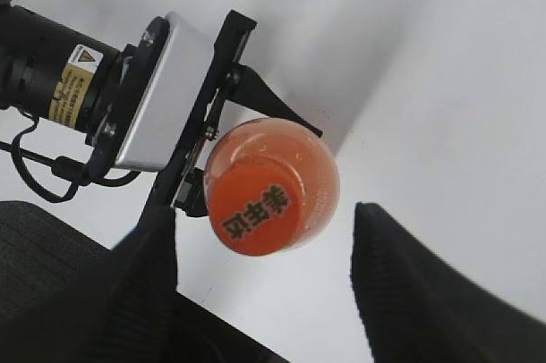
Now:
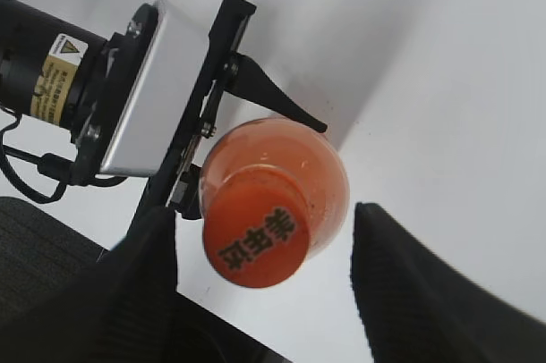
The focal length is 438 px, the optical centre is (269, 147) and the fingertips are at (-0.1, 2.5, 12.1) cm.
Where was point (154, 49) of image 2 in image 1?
[165, 56]
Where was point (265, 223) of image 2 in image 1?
[263, 198]
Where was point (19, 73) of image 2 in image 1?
[40, 79]
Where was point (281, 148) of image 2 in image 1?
[278, 142]
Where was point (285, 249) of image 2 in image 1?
[280, 220]
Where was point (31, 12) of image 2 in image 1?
[52, 26]
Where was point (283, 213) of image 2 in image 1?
[278, 189]
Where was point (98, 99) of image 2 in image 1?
[113, 101]
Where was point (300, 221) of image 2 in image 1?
[292, 197]
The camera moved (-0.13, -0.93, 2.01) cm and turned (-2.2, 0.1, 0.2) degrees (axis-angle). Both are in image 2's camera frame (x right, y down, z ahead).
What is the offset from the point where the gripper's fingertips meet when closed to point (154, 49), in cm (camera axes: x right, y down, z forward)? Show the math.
In image 1: (165, 56)
Lens distortion: small, but the parallax is too slight for a reliable depth
Estimated depth ~ 17.1 cm
Right of the camera = (x - centre x) * depth / focal length = (154 - 269) * 17.1 / 438 = -4.5 cm
Down from the camera = (y - centre y) * depth / focal length = (49 - 147) * 17.1 / 438 = -3.8 cm
Offset = (right, down, depth) - fingertips = (-4.5, -3.8, 17.1) - (-0.1, 2.5, 12.1) = (-4.4, -6.3, 5.0) cm
Between the fingers? no
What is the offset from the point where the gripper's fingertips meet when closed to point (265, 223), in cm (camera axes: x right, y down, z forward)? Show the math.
In image 1: (263, 198)
Lens distortion: small
Without the rotation = (263, 198) rotated by (2.2, -0.1, -0.2) degrees = (262, 181)
Parallax in y = 181 - 223 = -42 px
Pixels from centre = 181 - 147 = 34 px
Depth = (focal length * move down - pixels from centre * move ahead) / parallax = (438 * (-0.93) - 34 * 2.01) / (-42) = (-407.34 - 68.34) / (-42) = -475.68 / (-42) = 11.3 cm
Right of the camera = (x - centre x) * depth / focal length = (265 - 269) * 11.3 / 438 = -0.1 cm
Down from the camera = (y - centre y) * depth / focal length = (223 - 147) * 11.3 / 438 = 2.0 cm
Offset = (right, down, depth) - fingertips = (-0.1, 2.0, 11.3) - (-0.1, 2.5, 12.1) = (0.0, -0.5, -0.8) cm
Between the fingers? yes
